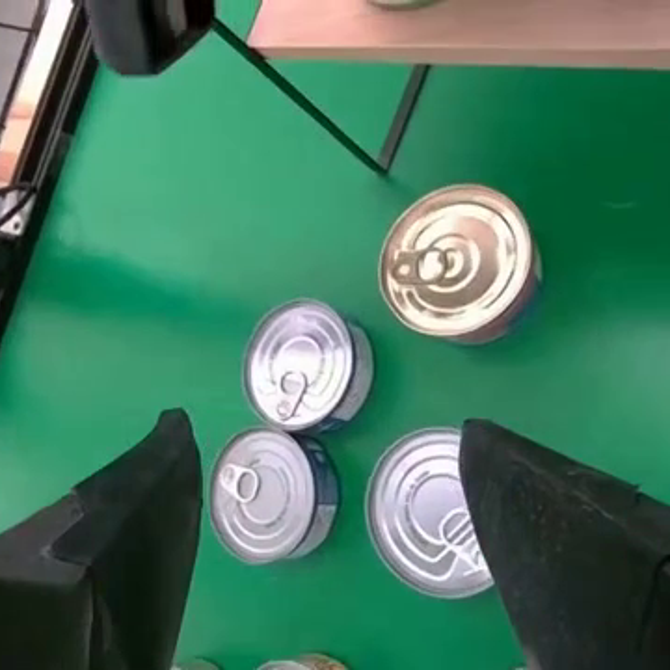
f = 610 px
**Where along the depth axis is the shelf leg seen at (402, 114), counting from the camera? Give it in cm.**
42.4 centimeters.

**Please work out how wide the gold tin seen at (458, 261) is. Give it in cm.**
8.9 centimeters.

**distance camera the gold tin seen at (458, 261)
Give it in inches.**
13.0 inches.

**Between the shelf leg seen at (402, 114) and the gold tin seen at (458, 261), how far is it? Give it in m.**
0.148 meters.

